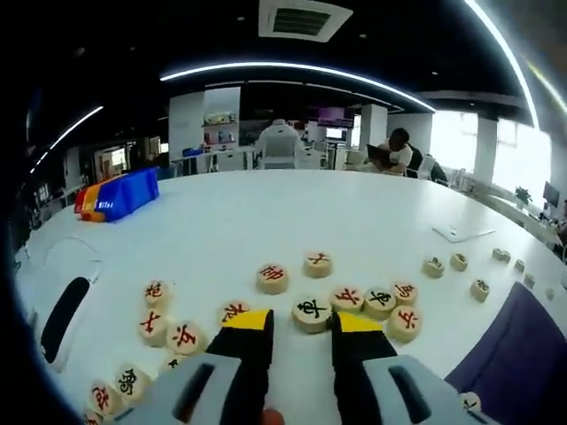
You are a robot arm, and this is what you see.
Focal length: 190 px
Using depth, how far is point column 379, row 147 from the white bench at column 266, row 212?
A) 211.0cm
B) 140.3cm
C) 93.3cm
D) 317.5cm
A
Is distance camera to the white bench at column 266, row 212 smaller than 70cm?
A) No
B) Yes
B
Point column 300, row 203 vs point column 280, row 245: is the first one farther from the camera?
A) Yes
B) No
A
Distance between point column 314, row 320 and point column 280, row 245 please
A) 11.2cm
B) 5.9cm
A
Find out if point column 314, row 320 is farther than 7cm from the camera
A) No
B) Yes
B
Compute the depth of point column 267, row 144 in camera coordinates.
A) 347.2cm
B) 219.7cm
B
